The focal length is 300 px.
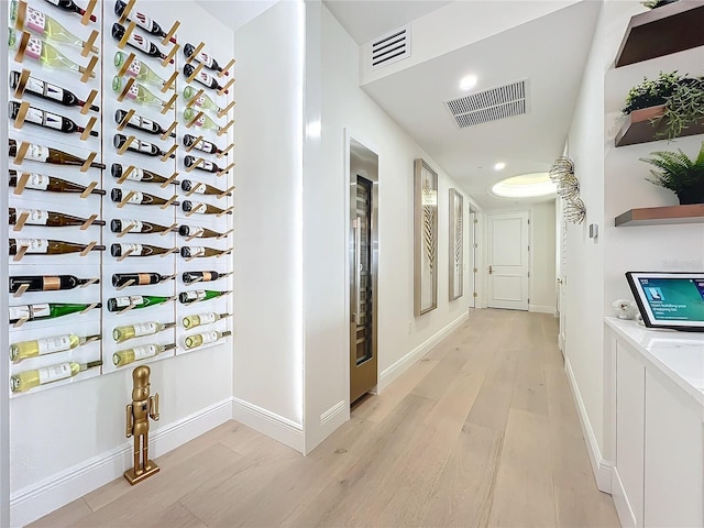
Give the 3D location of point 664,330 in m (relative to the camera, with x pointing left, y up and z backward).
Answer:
(-1.31, -0.28, -1.25)

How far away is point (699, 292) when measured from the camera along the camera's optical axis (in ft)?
4.21

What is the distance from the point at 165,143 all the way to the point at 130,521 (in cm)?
194

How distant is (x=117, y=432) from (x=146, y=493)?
0.35m

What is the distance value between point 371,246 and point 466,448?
5.11 ft

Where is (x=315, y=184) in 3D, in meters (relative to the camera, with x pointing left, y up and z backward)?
(0.23, 0.50, -1.89)

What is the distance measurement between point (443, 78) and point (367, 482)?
8.95 feet

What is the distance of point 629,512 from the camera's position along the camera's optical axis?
1.22 metres

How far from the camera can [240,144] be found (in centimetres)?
216

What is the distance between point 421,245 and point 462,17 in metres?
2.05

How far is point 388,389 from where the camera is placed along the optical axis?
107 inches

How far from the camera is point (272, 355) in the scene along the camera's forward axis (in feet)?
6.56

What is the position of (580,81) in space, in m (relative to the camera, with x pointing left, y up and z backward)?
(-1.72, 1.37, -2.26)

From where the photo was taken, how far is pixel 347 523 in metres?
1.32

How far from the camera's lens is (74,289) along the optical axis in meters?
1.45

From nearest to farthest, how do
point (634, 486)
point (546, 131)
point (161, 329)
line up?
point (634, 486), point (161, 329), point (546, 131)

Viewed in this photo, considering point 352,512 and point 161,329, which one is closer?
point 352,512

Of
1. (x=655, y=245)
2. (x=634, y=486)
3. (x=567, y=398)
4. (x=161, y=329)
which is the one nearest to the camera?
(x=634, y=486)

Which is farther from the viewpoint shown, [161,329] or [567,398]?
[567,398]

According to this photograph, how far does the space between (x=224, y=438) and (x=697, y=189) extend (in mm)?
2790

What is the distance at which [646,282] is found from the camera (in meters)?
1.36

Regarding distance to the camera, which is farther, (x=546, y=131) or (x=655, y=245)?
(x=546, y=131)

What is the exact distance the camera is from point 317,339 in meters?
1.91
